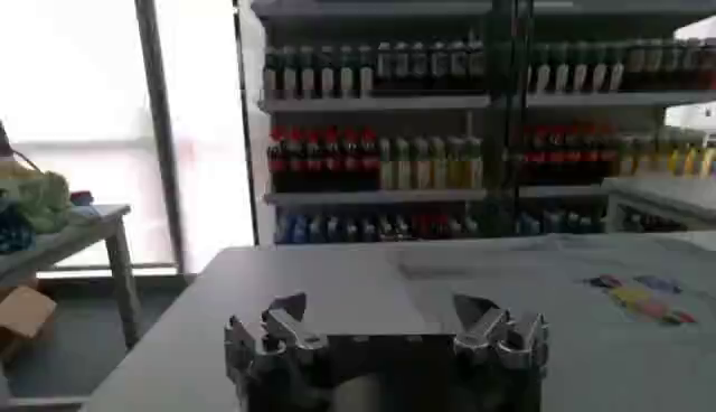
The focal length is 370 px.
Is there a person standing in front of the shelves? No, there is no person standing in front of the shelves.
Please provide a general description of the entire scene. A robotic gripper faces a pale tabletop on which a light-coloured fabric item with a colourful print is spread out. Shelves filled with rows of bottles stand behind the table, and bright light enters through large panes on the left. Another table at the left holds a pile of what appears to be fabric, with a brown box beneath it.
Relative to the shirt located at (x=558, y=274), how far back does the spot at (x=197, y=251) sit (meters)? 1.55
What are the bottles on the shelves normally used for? They are normally used for holding beverages.
